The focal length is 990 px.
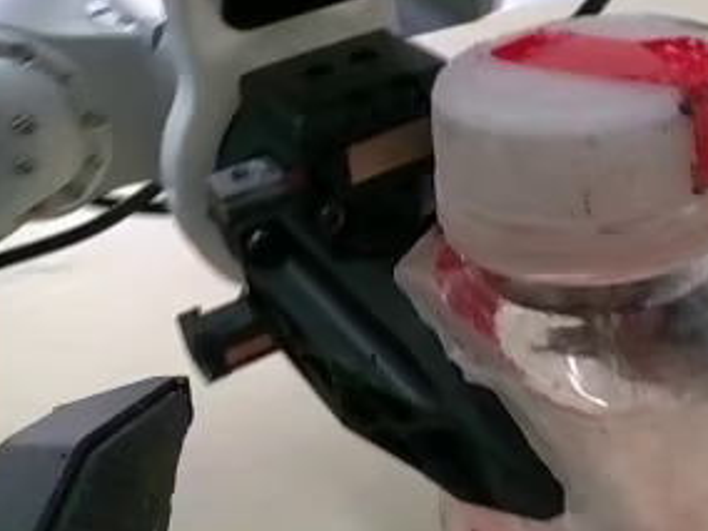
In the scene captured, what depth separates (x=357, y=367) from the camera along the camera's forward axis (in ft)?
0.505

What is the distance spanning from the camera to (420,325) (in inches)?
6.02

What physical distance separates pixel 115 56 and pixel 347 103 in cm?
10.4

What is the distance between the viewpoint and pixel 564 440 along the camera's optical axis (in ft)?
0.401

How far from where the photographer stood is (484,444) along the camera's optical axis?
5.21 inches

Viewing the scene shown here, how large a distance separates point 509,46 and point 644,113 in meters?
0.029

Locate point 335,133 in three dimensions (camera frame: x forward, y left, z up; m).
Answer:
(0.183, 0.003, 0.024)

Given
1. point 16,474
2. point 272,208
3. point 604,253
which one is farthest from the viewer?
point 272,208

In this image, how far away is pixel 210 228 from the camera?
0.215 meters

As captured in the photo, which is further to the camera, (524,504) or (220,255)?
(220,255)

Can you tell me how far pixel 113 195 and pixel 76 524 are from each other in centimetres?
26.4

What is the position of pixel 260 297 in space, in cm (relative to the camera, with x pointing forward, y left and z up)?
(18.7, 1.7, -0.7)

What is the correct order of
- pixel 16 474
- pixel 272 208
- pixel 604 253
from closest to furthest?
pixel 16 474 < pixel 604 253 < pixel 272 208

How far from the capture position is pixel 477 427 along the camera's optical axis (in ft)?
0.438

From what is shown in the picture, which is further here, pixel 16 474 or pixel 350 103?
pixel 350 103

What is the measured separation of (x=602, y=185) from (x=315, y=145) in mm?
85

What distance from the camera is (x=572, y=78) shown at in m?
0.111

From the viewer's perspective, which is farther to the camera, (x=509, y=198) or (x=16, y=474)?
(x=509, y=198)

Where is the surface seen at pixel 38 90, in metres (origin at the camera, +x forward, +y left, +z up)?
(0.267, 0.083, 0.046)

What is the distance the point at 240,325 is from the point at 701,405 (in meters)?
0.106

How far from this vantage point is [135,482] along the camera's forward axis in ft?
0.283

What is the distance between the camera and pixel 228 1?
18.4cm
